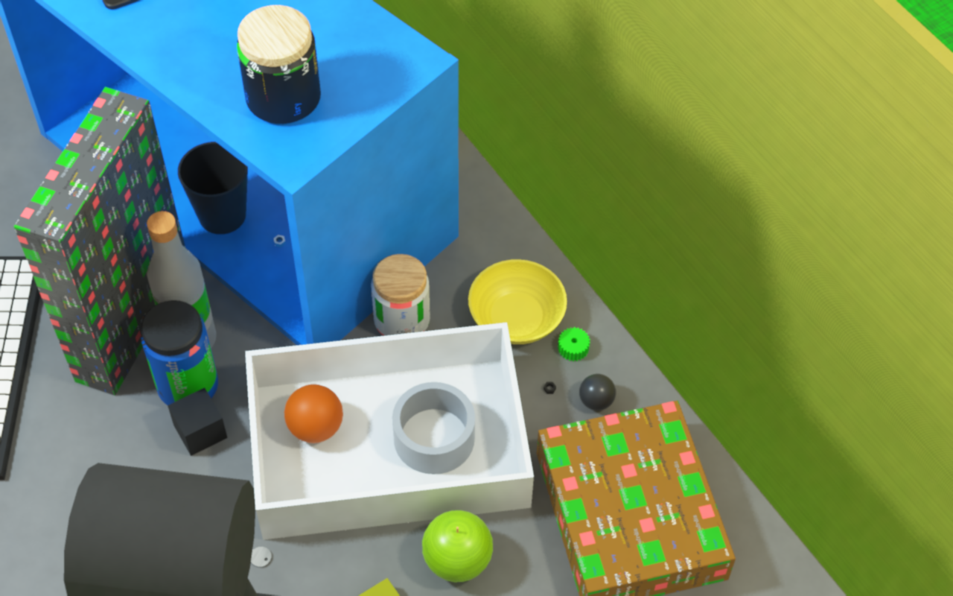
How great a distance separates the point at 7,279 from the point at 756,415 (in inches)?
44.14

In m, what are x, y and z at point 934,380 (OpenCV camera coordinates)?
(0.556, 0.100, 1.938)

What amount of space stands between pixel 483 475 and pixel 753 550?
0.312 m

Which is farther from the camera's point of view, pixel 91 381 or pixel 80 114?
pixel 80 114

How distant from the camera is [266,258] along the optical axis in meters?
1.958

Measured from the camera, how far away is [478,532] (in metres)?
1.699

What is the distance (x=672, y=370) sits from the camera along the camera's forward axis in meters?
2.607

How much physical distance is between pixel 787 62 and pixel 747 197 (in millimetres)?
276

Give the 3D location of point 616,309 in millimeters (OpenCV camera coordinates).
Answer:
(236, 20, 2693)

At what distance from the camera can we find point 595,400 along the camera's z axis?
1827 mm

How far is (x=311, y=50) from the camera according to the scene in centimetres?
161.4

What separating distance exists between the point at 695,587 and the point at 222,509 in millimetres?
720

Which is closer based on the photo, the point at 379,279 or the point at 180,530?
the point at 180,530

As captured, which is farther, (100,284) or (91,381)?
(91,381)

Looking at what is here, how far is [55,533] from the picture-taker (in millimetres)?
1766

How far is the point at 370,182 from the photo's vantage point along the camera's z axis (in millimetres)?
1732

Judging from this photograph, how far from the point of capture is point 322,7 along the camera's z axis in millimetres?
1764

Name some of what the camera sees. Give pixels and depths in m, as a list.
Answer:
- box (634, 503): 1.729 m
- ball (313, 413): 1.778 m
